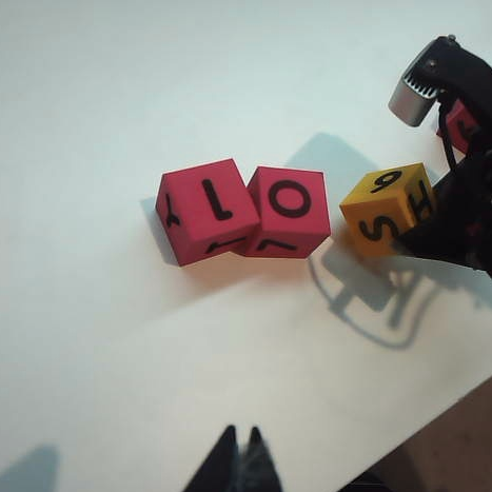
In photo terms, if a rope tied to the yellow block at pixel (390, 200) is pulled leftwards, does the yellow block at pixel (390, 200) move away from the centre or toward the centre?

toward the centre

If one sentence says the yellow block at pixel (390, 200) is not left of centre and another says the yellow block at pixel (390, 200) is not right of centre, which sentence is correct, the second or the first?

the first

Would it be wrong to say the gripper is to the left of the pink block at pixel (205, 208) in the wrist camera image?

yes

